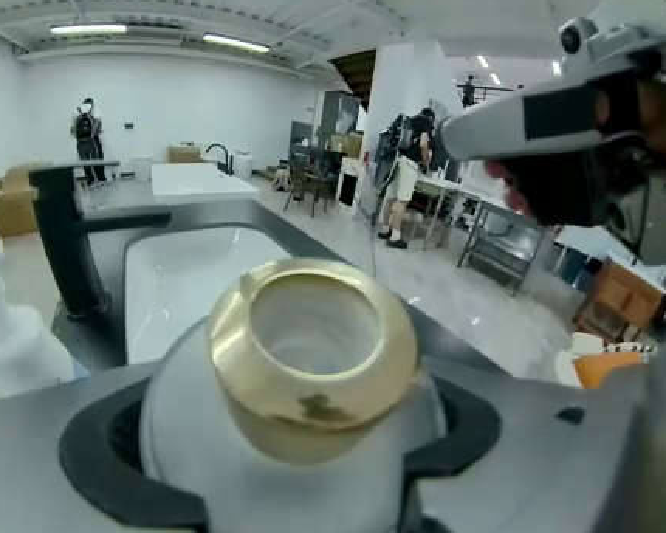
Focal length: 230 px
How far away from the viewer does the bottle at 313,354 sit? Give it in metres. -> 0.071 m, roughly.
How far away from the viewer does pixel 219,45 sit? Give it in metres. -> 3.153 m, roughly.
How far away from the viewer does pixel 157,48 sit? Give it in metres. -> 2.440 m, roughly.
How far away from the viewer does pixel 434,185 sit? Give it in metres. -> 2.647 m, roughly.
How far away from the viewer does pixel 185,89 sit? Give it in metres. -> 3.410 m, roughly.
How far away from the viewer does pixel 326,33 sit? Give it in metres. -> 2.982 m, roughly.
